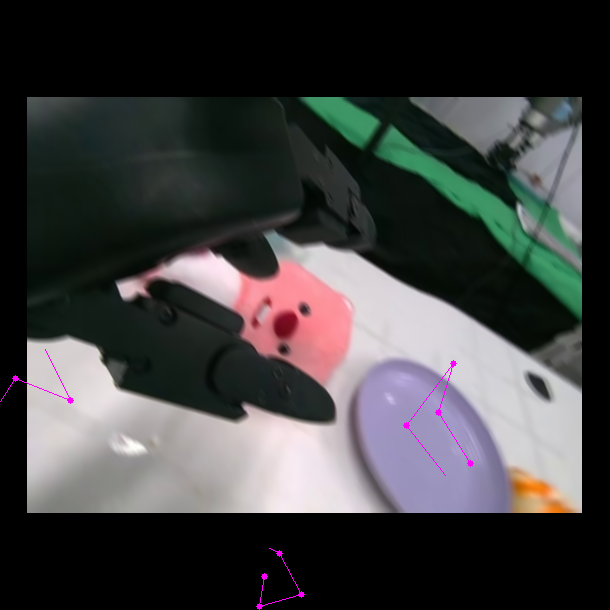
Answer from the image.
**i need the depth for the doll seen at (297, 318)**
26.8 centimeters.

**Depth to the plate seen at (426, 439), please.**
39.7 centimeters.

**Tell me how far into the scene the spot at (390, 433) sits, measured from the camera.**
37.8 centimeters.

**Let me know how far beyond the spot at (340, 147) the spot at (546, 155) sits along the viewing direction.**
68.9 centimeters.

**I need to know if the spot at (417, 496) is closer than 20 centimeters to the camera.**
No.

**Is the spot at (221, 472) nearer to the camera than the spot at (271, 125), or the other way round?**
The spot at (271, 125).

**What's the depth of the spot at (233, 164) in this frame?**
7.1 centimeters.

